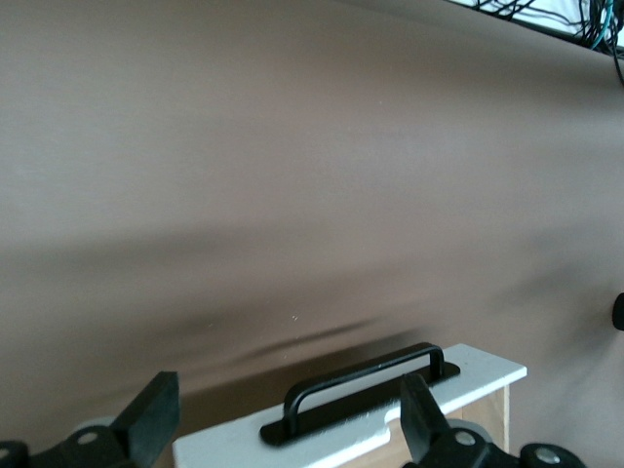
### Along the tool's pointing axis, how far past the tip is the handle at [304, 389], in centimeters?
13.0

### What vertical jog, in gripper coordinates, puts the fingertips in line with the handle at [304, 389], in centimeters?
down by 7.0

